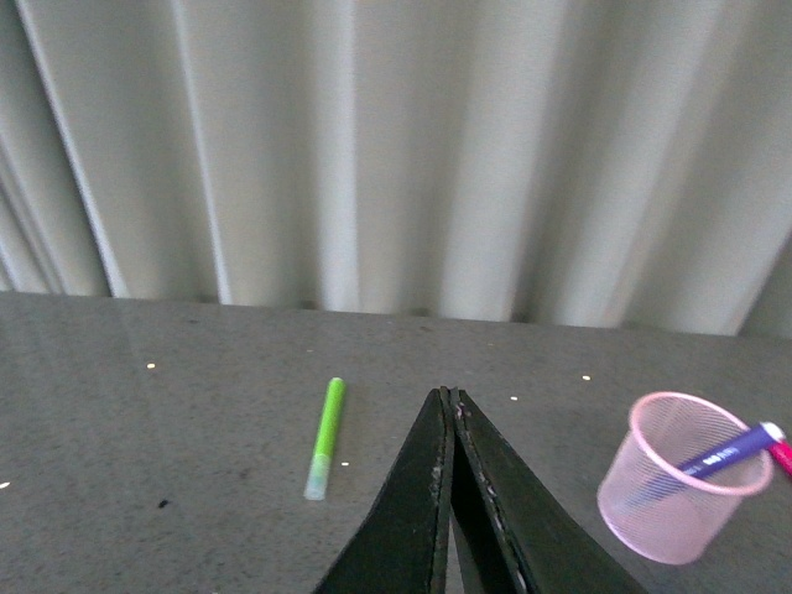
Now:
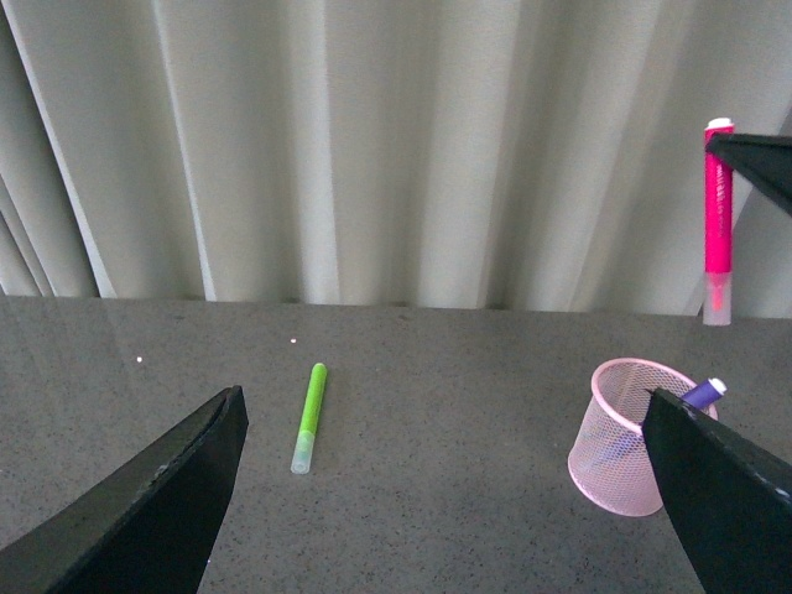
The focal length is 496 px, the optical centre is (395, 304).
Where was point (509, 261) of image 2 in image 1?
[537, 272]
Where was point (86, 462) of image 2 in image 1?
[92, 478]
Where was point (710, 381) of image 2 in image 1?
[764, 426]
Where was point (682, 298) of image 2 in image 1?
[720, 316]
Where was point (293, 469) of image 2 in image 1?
[307, 496]
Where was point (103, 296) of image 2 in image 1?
[116, 296]
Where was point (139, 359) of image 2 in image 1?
[150, 366]
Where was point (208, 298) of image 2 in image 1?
[222, 302]
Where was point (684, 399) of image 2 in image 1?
[733, 443]
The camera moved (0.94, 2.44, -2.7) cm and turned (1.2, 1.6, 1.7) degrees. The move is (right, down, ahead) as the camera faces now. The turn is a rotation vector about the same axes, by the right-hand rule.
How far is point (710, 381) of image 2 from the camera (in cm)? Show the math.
Match in image 1: (764, 426)
Lens distortion: small
With the camera's turn undone = (764, 426) rotated by (-1.2, -1.6, -1.7) degrees = (748, 424)
Disparity in y = 424 − 381 = 43 px
Pixels from centre = 424 − 304 = 120 px
Depth = (focal length × move down − pixels from centre × move ahead) ÷ disparity = (496 × 2.44 − 120 × (-2.7)) ÷ 43 = (1210.24 − (-324)) ÷ 43 = 1534.24 ÷ 43 = 35.7 cm
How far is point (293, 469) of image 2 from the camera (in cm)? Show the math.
Match in image 1: (307, 496)
Lens distortion: small
With the camera's turn undone = (307, 496) rotated by (-1.2, -1.6, -1.7) degrees = (298, 512)
Disparity in y = 512 − 469 = 43 px
Pixels from centre = 512 − 304 = 208 px
Depth = (focal length × move down − pixels from centre × move ahead) ÷ disparity = (496 × 2.44 − 208 × (-2.7)) ÷ 43 = (1210.24 − (-561.6)) ÷ 43 = 1771.84 ÷ 43 = 41.2 cm
